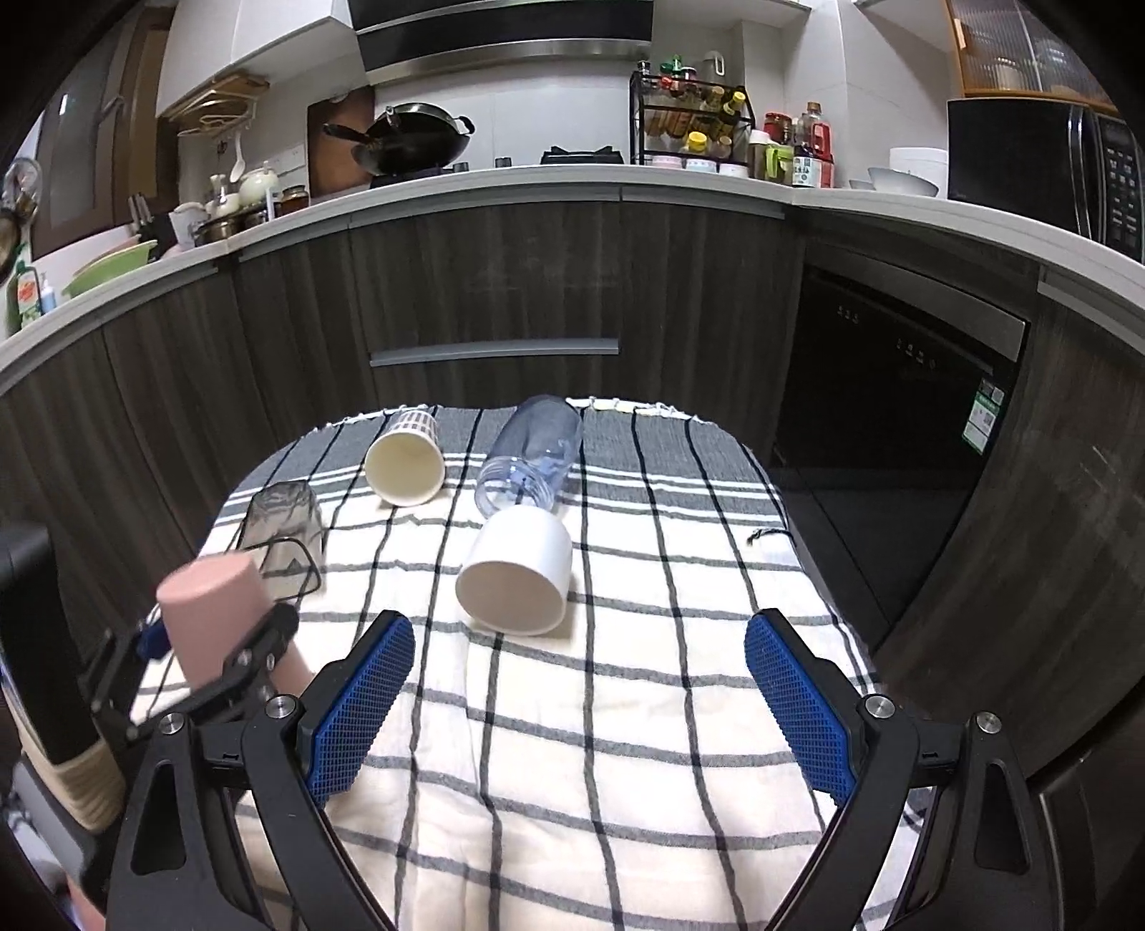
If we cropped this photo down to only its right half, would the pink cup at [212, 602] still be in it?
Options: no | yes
no
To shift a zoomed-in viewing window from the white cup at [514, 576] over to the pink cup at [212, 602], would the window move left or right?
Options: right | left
left
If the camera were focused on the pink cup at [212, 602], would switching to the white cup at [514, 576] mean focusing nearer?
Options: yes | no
no
